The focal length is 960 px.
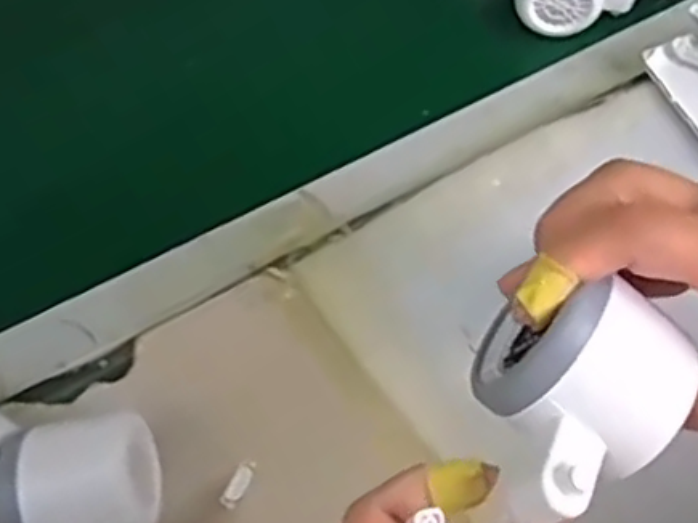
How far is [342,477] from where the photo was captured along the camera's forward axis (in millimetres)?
466

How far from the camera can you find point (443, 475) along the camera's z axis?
0.303 m

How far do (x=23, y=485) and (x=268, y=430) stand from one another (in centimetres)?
10.9

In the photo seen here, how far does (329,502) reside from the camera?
1.502 feet

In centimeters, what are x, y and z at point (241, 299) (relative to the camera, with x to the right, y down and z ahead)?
(-5.4, 1.9, 53.2)

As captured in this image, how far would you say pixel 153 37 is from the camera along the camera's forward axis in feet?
3.145

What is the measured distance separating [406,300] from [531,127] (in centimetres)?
13.9

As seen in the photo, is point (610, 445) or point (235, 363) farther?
point (235, 363)

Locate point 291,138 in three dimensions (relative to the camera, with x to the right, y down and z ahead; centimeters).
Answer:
(-5.4, -12.6, 99.1)

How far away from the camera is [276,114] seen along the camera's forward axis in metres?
0.988

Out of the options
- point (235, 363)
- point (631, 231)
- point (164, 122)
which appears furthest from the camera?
point (164, 122)

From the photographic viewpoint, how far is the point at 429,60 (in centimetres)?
96.2

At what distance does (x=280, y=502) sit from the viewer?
463 mm

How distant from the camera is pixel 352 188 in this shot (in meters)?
0.558

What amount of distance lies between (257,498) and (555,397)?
0.724 ft

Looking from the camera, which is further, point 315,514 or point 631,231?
point 315,514

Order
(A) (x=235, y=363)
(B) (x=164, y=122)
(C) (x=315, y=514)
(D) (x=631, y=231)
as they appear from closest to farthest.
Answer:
(D) (x=631, y=231)
(C) (x=315, y=514)
(A) (x=235, y=363)
(B) (x=164, y=122)

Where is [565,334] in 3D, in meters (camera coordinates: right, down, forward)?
(0.067, 0.022, 0.287)

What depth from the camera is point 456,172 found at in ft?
1.824

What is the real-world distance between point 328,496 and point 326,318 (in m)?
0.098

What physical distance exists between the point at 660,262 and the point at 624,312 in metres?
0.024

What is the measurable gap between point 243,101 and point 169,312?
487 millimetres

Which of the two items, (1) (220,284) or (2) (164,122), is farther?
(2) (164,122)
